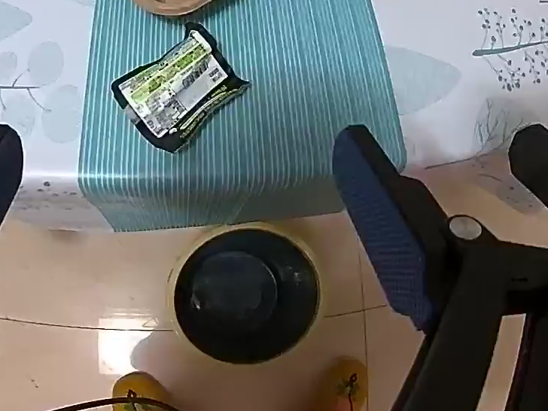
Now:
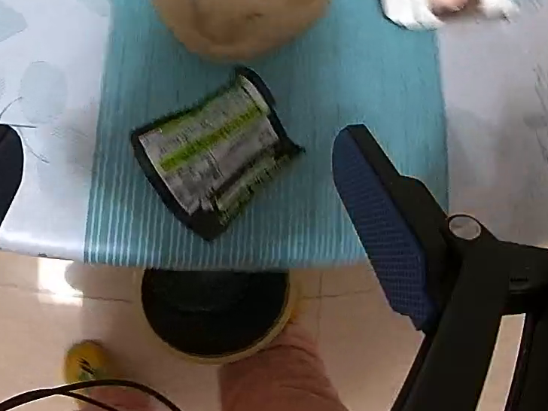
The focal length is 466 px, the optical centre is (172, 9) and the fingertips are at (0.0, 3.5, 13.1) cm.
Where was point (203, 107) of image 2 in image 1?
[165, 57]
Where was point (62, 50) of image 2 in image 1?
[59, 33]
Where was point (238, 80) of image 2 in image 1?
[190, 34]
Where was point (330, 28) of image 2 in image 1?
out of view
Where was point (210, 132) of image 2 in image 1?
[167, 69]
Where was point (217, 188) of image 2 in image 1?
[181, 117]
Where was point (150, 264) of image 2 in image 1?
[131, 188]
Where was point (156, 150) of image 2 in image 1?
[130, 89]
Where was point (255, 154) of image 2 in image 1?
[209, 90]
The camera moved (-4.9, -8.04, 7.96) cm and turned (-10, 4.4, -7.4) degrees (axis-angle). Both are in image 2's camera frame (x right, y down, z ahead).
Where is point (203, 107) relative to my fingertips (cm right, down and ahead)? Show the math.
Match in image 1: (165, 57)
Lens distortion: small
With the camera's turn undone = (165, 57) rotated by (10, -4.4, 7.4) degrees = (128, -28)
Disparity in y = -28 - 107 = -135 px
Pixels from centre = -28 - 9 = -37 px
Depth = (focal length * move down - pixels from centre * move ahead) / disparity = (466 * (-8.04) - (-37) * 7.96) / (-135) = (-3746.64 - (-294.52)) / (-135) = -3452.12 / (-135) = 25.6 cm
Right of the camera = (x - centre x) * depth / focal length = (203 - 172) * 25.6 / 466 = 1.7 cm
Down from the camera = (y - centre y) * depth / focal length = (107 - 9) * 25.6 / 466 = 5.4 cm
From the fingertips = (right, down, depth) - fingertips = (1.7, 5.4, 25.6) - (0.0, 3.5, 13.1) = (1.7, 1.9, 12.5) cm
Between the fingers? no
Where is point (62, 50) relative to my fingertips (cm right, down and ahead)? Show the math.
Match in image 1: (59, 33)
Lens distortion: small
With the camera's turn undone = (59, 33) rotated by (10, -4.4, 7.4) degrees = (22, -67)
Disparity in y = -67 - 50 = -117 px
Pixels from centre = -67 - 9 = -76 px
Depth = (focal length * move down - pixels from centre * move ahead) / disparity = (466 * (-8.04) - (-76) * 7.96) / (-117) = (-3746.64 - (-604.96)) / (-117) = -3141.68 / (-117) = 26.9 cm
Right of the camera = (x - centre x) * depth / focal length = (62 - 172) * 26.9 / 466 = -6.3 cm
Down from the camera = (y - centre y) * depth / focal length = (50 - 9) * 26.9 / 466 = 2.4 cm
From the fingertips = (right, down, depth) - fingertips = (-6.3, 2.4, 26.9) - (0.0, 3.5, 13.1) = (-6.3, -1.1, 13.8) cm
Between the fingers? no
